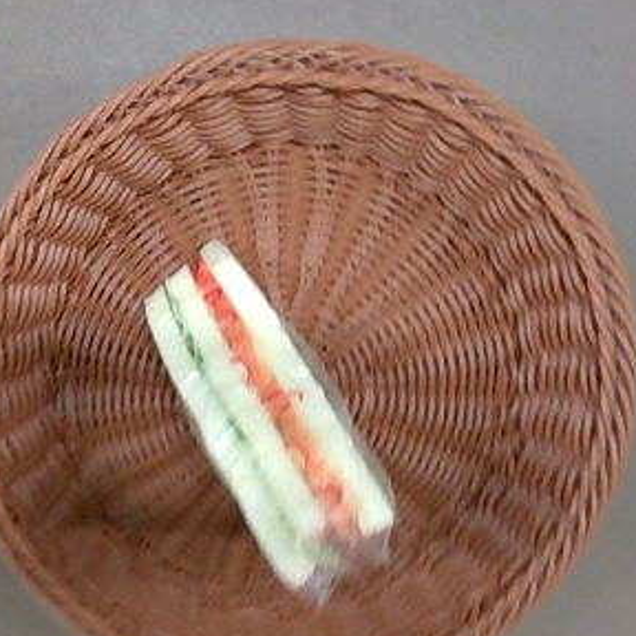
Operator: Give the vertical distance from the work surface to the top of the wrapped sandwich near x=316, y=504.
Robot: 128 mm
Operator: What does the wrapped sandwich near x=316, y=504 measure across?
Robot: 55 mm
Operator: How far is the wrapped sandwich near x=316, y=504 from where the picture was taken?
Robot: 309 mm
